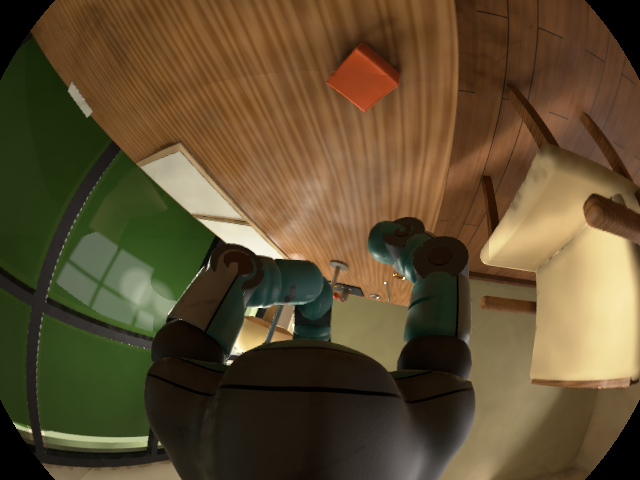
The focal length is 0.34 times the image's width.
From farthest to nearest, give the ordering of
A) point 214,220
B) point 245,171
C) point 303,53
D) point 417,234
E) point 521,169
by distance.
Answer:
point 521,169 > point 214,220 > point 245,171 > point 303,53 > point 417,234

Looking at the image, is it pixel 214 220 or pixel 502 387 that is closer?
pixel 214 220

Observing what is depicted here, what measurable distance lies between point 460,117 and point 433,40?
0.903 m

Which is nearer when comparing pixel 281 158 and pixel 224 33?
pixel 224 33

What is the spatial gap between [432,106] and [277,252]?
683 millimetres

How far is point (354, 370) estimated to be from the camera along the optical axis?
0.028 meters

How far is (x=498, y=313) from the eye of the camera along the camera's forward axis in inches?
69.32

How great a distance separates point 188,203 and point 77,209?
51.7 cm

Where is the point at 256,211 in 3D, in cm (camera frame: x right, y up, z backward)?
(-16.6, 7.5, -54.4)

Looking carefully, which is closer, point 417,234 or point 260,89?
point 417,234

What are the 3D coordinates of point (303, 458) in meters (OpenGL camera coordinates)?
(-0.002, -0.028, -0.017)

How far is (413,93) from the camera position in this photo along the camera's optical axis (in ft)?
0.558

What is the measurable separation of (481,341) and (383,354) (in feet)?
3.716

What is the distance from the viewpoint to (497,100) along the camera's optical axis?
0.554 m

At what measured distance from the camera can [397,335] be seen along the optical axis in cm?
207.7

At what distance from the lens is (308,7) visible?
11.4 cm

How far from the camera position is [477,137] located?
764mm

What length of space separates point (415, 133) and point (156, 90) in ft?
1.363

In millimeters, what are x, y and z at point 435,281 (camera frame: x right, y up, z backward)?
(39, -14, -65)

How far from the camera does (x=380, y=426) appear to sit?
0.076ft

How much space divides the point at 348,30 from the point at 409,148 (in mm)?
157

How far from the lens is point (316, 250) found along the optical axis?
65.6 centimetres

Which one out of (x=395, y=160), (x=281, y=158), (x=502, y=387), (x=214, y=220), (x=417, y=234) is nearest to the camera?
(x=417, y=234)
